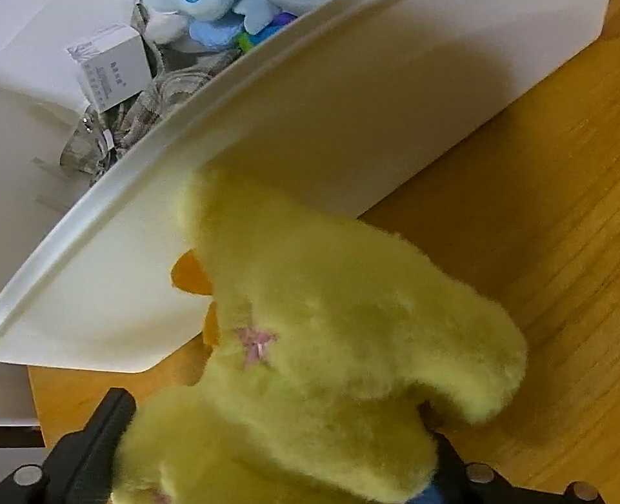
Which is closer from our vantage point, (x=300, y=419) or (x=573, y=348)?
(x=300, y=419)

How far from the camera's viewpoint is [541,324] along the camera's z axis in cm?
11.8

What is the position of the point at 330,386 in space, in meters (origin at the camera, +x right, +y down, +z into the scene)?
(0.004, 0.024, 0.070)

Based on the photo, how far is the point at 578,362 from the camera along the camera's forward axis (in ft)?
0.353

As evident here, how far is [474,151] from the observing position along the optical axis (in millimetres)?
149

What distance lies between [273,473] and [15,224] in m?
0.183

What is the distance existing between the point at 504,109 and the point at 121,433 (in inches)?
7.25

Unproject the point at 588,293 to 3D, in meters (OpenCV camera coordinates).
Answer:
(0.100, 0.011, 0.115)

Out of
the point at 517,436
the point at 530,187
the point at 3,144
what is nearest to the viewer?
the point at 517,436

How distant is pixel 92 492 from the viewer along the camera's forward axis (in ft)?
0.215

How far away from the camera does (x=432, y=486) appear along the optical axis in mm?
71

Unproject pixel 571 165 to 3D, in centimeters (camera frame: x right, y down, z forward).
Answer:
(10.8, -3.7, 13.4)

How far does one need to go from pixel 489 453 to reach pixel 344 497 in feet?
0.207

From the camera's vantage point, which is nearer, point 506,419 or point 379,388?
point 379,388

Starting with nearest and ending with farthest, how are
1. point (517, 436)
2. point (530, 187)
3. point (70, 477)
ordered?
point (70, 477) → point (517, 436) → point (530, 187)

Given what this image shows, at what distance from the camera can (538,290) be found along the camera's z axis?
12.2cm

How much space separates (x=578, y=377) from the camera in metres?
0.106

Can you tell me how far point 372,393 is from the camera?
7.1cm

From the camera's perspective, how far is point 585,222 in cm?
12.4

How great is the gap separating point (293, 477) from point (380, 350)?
31mm

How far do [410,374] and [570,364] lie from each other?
0.078m

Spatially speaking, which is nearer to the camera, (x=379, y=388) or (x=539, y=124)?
(x=379, y=388)

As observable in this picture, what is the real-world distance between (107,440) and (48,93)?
28.9 centimetres
